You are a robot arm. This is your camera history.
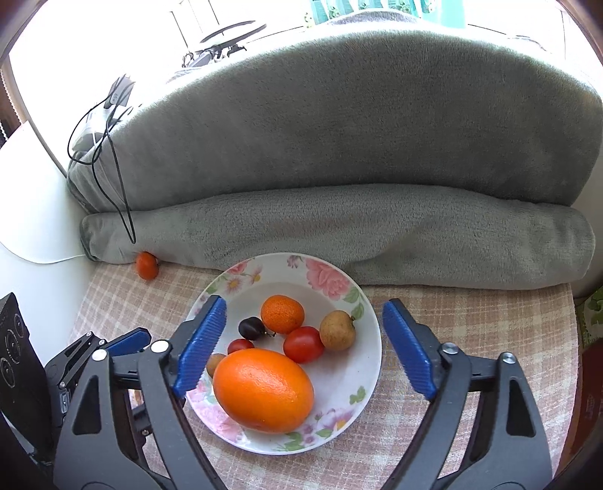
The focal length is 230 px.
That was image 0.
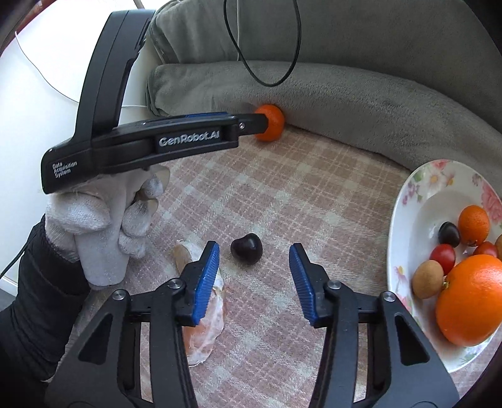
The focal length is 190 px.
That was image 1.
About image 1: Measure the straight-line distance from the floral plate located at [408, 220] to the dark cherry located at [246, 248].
That's roughly 4.9 in.
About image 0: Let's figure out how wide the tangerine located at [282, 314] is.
Just about 1.4 in.
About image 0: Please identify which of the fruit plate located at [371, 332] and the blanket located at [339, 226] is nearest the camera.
That would be the fruit plate.
